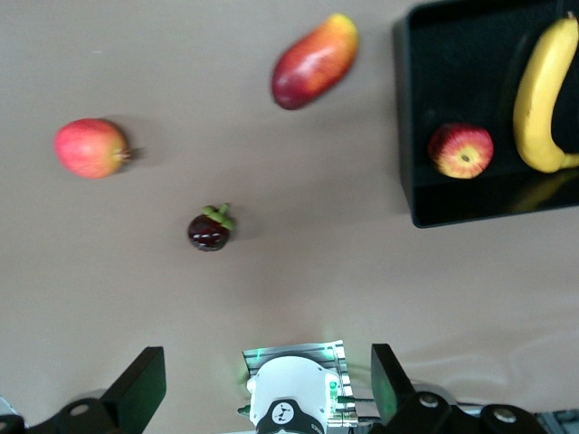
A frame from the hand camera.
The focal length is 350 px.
[request] How wide should I open the fingers to get around the mango?
a: 122 mm
b: 62 mm
[reply] b
[request] In this picture, how far from the camera is the mangosteen?
a: 775 mm
b: 498 mm
[reply] b
[request] How long is the mango physically?
a: 260 mm
b: 117 mm
c: 388 mm
d: 174 mm
[reply] b
[request] Using depth, how far is the red fruit near (x=90, y=146) from the box near (x=426, y=89)?
a: 221 mm
b: 426 mm
c: 115 mm
[reply] b
[request] Given the mango and the box, return the one farther from the camera.
a: the mango
b: the box
[reply] b
